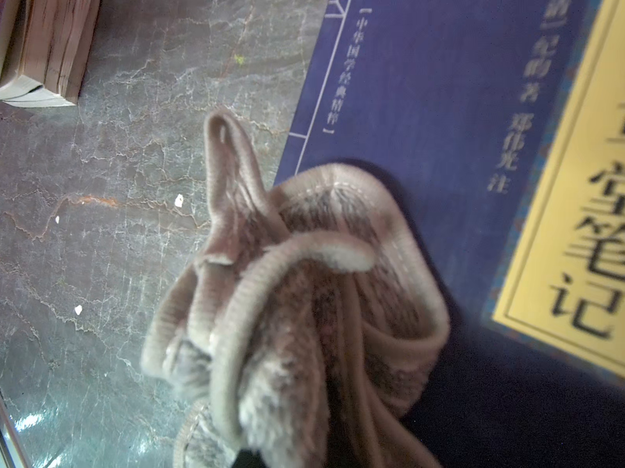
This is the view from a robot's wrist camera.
Would you say point (559, 362) or point (133, 167) is farther from the camera? Answer in a sentence. Ranking point (559, 362) and point (133, 167) by depth, the farther comes out as point (133, 167).
Depth check: which is nearer the camera, point (354, 197) or point (46, 259)? Answer in a sentence. The nearer to the camera, of point (354, 197) and point (46, 259), is point (354, 197).
Is point (158, 394) less than 8 inches out from the lens? Write 1 for yes and 0 for no. 1
How far from the camera would you say point (533, 271) is in inches? Round it. Answer in a sentence. The distance from the camera to point (533, 271) is 3 inches.
